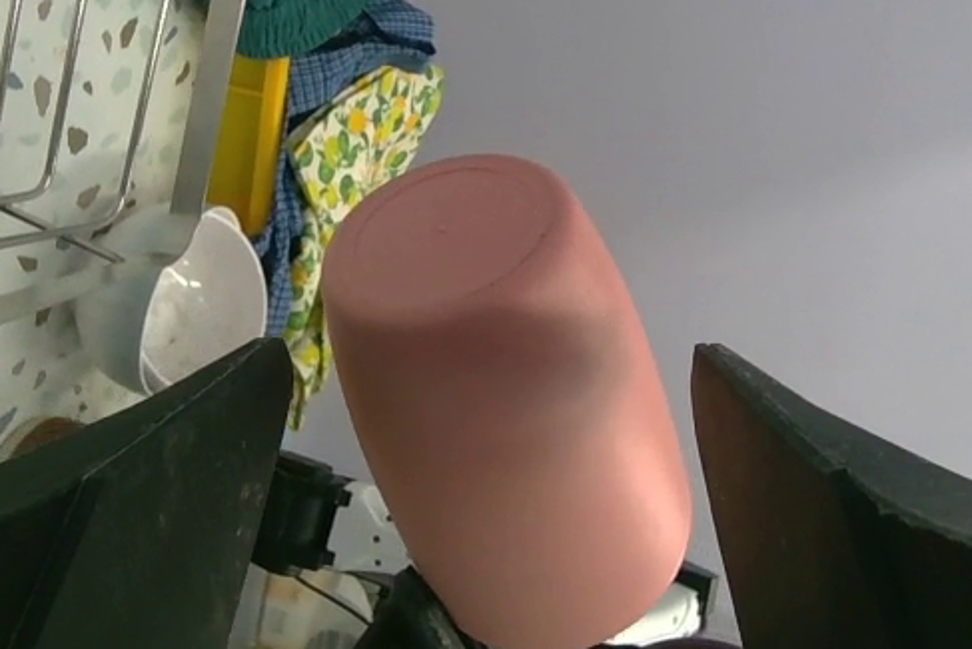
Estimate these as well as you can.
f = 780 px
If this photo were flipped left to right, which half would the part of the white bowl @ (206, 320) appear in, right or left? right
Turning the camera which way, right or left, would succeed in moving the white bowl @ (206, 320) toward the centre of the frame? left
